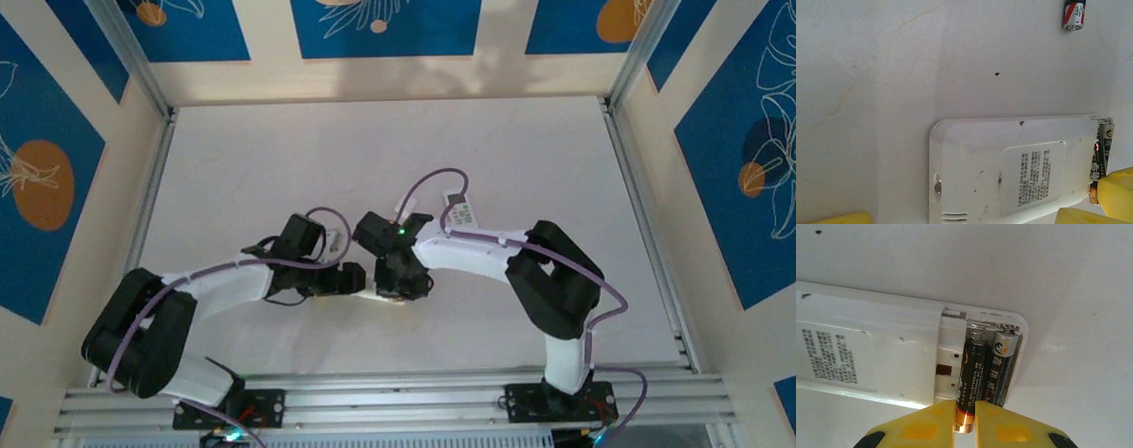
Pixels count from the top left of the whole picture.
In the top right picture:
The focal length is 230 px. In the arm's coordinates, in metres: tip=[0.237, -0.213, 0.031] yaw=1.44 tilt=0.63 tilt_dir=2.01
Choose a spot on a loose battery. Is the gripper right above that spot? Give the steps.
Loose battery: at (1073, 10)
Going straight down, the gripper lands at: (961, 220)
Gap right in the image ≈ 0.076 m
Gap up in the image ≈ 0.096 m
Image right, in the arm's axes = (cos(yaw), sin(yaw)) = (cos(1.44), sin(1.44)) = (0.130, 0.991)
Image up, in the arm's axes = (-sin(yaw), cos(yaw)) = (-0.991, 0.130)
Move = gap right * image right + gap up * image up = 0.076 * (0.130, 0.991) + 0.096 * (-0.991, 0.130) = (-0.085, 0.088) m
Goal = tip + move = (0.237, -0.213) + (-0.085, 0.088) = (0.152, -0.125) m
Length of the move = sqrt((-0.085)^2 + 0.088^2) = 0.122 m
Lined up (within 0.02 m)? 0.122 >= 0.02, so no
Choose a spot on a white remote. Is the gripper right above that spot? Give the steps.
White remote: at (1005, 175)
Going straight down, the gripper lands at: (961, 220)
Gap right in the image ≈ 0.021 m
Gap up in the image ≈ 0.016 m
Image right, in the arm's axes = (cos(yaw), sin(yaw)) = (cos(1.44), sin(1.44)) = (0.130, 0.991)
Image up, in the arm's axes = (-sin(yaw), cos(yaw)) = (-0.991, 0.130)
Move = gap right * image right + gap up * image up = 0.021 * (0.130, 0.991) + 0.016 * (-0.991, 0.130) = (-0.013, 0.023) m
Goal = tip + move = (0.237, -0.213) + (-0.013, 0.023) = (0.224, -0.190) m
Length of the move = sqrt((-0.013)^2 + 0.023^2) = 0.026 m
Lined up (within 0.02 m)? 0.026 >= 0.02, so no
